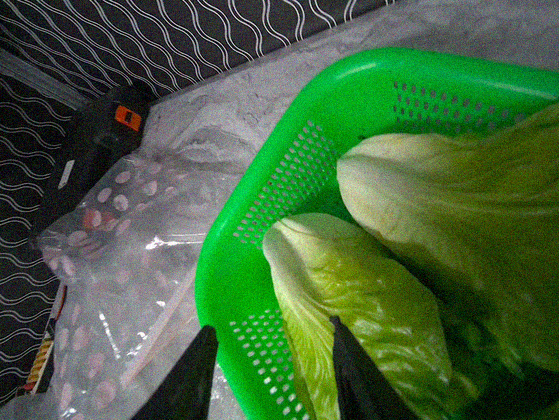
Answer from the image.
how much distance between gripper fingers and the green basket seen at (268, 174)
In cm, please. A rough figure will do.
15 cm
